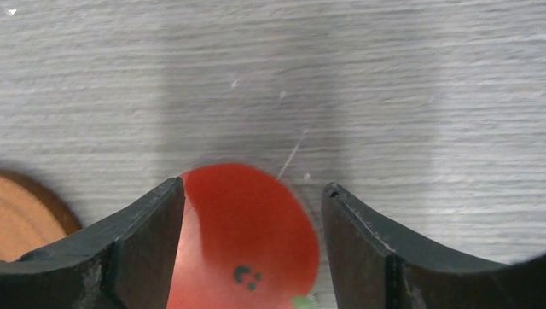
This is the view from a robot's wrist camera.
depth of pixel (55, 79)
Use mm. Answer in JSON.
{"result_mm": 162}
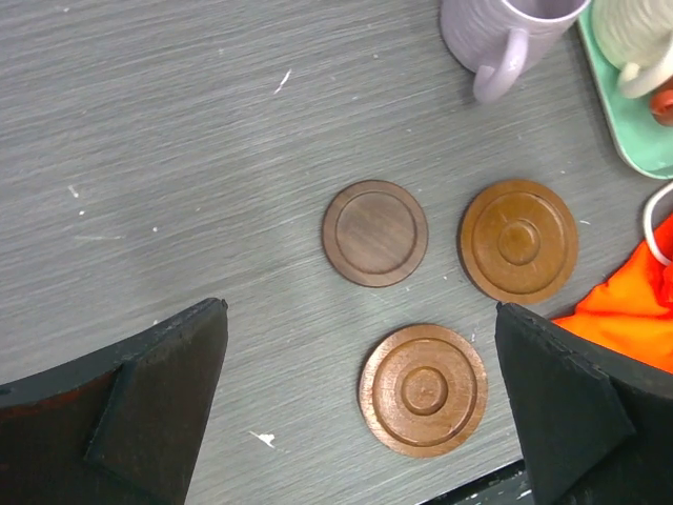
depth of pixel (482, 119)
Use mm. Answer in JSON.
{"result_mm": 398}
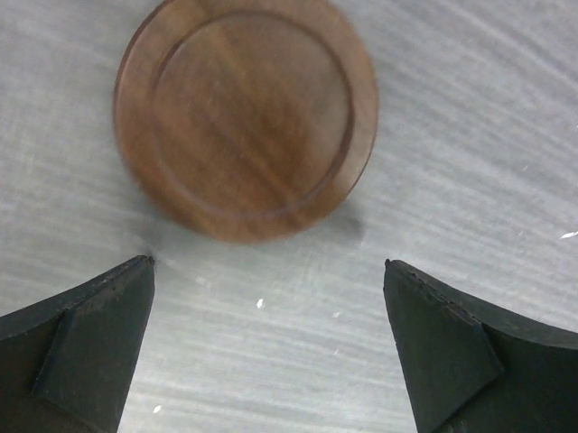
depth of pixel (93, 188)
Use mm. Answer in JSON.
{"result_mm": 134}
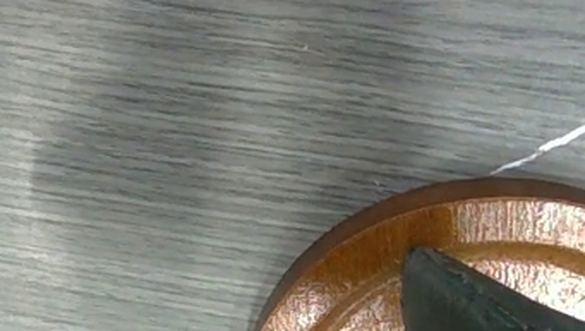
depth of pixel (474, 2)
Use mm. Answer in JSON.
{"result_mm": 149}
